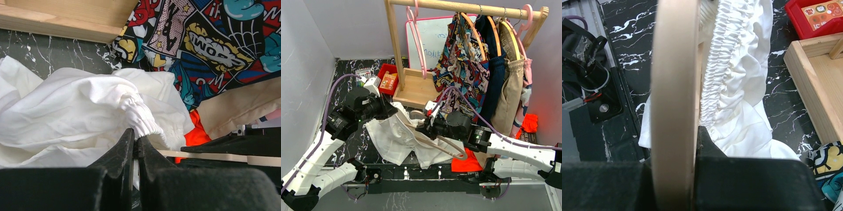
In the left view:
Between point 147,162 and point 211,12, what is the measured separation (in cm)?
38.8

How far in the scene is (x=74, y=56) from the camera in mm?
384

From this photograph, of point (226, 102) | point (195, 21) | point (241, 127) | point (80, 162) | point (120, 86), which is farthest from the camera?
point (226, 102)

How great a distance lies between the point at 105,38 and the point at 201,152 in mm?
299

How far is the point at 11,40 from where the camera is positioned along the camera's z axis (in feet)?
1.066

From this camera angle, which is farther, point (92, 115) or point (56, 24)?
point (56, 24)

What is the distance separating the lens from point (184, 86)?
1.673 feet

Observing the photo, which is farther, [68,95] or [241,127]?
[241,127]

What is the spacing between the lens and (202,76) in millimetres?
493

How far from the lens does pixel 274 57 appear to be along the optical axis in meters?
0.347

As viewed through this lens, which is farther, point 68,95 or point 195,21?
point 195,21

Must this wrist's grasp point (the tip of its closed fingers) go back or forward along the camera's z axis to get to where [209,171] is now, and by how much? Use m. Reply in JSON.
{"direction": "back", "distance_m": 0.116}

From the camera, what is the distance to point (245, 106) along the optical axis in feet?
1.632

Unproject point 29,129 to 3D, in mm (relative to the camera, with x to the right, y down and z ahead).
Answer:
(-112, 24, 189)

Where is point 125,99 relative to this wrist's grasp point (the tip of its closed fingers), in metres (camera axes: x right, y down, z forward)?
(-0.008, -0.024, 0.005)

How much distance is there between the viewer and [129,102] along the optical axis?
15.0 cm

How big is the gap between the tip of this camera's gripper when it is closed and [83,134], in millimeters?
67

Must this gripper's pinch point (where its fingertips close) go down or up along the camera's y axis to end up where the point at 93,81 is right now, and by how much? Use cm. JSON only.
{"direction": "up", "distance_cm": 4.0}

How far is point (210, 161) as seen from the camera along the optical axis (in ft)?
0.702

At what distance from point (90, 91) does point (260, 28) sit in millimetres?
310

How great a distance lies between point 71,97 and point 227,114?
18.29 inches

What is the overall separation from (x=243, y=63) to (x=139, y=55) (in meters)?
0.220

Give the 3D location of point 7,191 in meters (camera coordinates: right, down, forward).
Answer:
(-0.022, 0.014, 0.030)

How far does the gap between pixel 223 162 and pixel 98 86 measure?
155 millimetres

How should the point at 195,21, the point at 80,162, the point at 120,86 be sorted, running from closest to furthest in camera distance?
the point at 120,86, the point at 80,162, the point at 195,21

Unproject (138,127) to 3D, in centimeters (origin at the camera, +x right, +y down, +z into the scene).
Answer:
(-0.1, 1.6, 13.6)

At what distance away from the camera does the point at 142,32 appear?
0.397 metres
